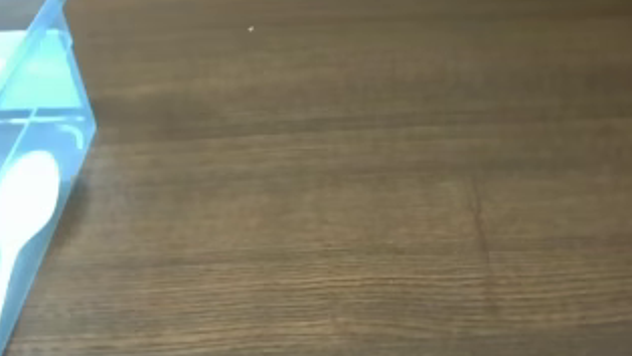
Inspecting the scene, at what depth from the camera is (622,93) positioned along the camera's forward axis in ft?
1.341

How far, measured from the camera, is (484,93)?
420 millimetres

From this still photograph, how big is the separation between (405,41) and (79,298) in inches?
11.14

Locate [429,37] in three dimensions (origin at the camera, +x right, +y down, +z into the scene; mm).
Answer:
(83, -103, 472)

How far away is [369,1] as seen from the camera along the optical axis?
518 millimetres

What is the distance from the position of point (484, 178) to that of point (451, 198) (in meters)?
0.024

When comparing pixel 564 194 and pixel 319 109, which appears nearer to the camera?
pixel 564 194

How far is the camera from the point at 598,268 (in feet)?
1.033

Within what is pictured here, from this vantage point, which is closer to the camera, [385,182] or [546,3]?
[385,182]

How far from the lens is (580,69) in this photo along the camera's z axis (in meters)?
0.432

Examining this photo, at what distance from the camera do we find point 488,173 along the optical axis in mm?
368

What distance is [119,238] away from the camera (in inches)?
13.95

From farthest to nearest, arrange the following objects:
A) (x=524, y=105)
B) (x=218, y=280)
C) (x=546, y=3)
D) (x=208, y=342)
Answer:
(x=546, y=3) > (x=524, y=105) > (x=218, y=280) > (x=208, y=342)

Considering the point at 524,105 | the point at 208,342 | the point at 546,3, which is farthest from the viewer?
the point at 546,3

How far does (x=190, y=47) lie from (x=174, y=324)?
0.246 m

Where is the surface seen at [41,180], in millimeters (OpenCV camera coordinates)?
(-153, 1, 365)

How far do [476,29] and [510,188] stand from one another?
166 mm

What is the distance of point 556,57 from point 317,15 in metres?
0.183

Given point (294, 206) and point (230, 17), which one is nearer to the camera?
point (294, 206)

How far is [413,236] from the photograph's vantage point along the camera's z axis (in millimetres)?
339

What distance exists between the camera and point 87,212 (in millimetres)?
370

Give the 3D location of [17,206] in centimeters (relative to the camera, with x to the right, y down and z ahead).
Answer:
(-16.2, 1.5, 35.6)

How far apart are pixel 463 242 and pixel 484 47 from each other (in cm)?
18.2
